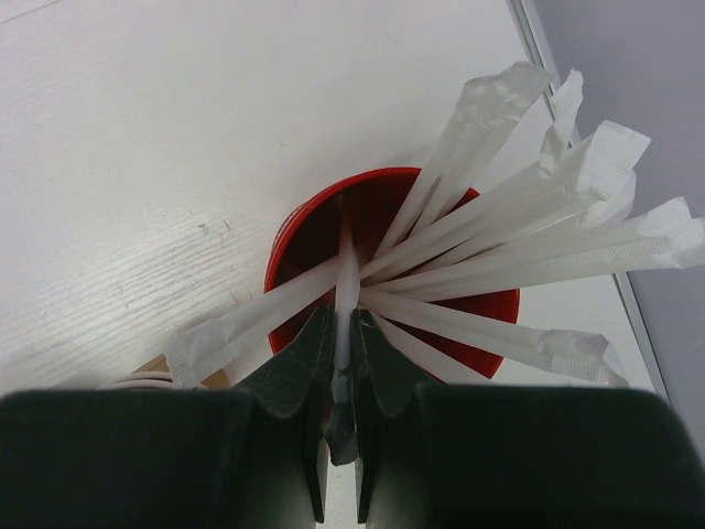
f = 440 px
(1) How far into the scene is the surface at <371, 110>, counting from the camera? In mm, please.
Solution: Roughly 314 millimetres.
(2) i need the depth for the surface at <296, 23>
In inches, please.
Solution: Roughly 12 inches.
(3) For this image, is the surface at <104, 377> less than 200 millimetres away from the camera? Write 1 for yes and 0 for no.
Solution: 0
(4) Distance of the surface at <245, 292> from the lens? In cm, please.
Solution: Roughly 31 centimetres.
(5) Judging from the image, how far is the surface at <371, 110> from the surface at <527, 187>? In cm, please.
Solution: Roughly 20 centimetres.
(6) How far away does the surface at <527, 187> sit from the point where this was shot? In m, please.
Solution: Roughly 0.14 metres.
